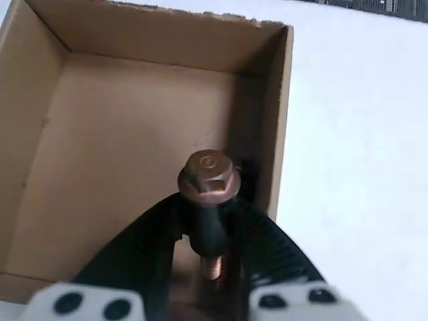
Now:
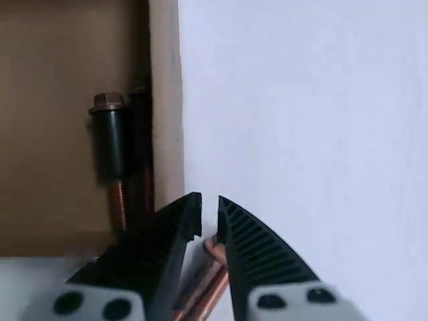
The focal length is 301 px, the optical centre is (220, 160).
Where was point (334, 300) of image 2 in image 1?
on the gripper
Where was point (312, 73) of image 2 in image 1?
[379, 187]
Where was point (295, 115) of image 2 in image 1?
[361, 221]
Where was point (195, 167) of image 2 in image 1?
hidden
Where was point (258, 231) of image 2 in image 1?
on the gripper
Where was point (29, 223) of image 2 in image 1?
hidden
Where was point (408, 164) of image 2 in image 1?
out of view
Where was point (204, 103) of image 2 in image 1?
[279, 194]
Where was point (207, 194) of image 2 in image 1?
hidden
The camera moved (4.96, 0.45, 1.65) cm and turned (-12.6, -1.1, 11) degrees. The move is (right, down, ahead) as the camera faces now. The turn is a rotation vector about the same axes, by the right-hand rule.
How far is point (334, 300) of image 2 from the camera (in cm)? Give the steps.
In image 1: it moves with the camera, so can't triangulate
Depth by eye ≈ 7.4 cm
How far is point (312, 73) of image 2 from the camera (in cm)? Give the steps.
In image 1: (379, 187)
Lens distortion: small
With the camera's turn undone = (379, 187) rotated by (12.6, 1.1, -11) degrees = (385, 88)
Disparity in x = 385 − 312 = 73 px
Pixels from centre = 385 − 220 = 165 px
Depth = (focal length × move right − pixels from centre × move ahead) / disparity = (301 × 4.96 − 165 × 1.65) / 73 = (1492.96 − 272.25) / 73 = 1220.71 / 73 = 16.7 cm
